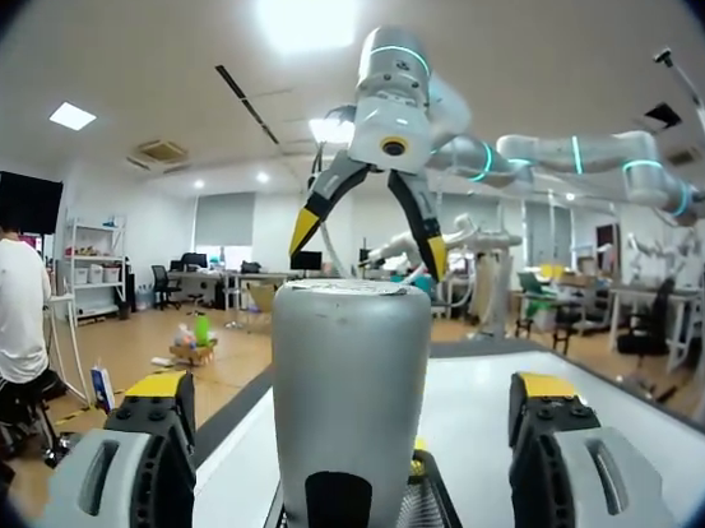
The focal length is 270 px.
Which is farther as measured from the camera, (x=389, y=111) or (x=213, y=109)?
(x=213, y=109)

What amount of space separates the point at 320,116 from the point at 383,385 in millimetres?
3235

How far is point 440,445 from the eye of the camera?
0.249 metres

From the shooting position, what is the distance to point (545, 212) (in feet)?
13.255

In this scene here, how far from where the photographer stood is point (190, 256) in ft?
15.954

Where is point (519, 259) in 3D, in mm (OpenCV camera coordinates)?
(3058, -74, 4282)

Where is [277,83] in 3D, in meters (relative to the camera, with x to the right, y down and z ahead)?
(-0.723, -1.714, 2.083)

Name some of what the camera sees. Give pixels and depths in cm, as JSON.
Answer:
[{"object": "probe", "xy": [349, 392], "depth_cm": 6.2}]

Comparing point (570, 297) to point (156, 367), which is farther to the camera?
point (156, 367)

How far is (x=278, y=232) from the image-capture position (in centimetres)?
518.6

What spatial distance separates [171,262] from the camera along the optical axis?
184.45 inches

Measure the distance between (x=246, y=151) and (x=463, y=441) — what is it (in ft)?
13.687

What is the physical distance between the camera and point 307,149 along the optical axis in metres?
3.696

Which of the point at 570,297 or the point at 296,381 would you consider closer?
the point at 296,381

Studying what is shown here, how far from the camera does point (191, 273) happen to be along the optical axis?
14.921 feet

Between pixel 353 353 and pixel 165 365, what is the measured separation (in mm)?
2710

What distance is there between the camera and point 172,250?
470.5 cm

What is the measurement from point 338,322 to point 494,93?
2.930 metres
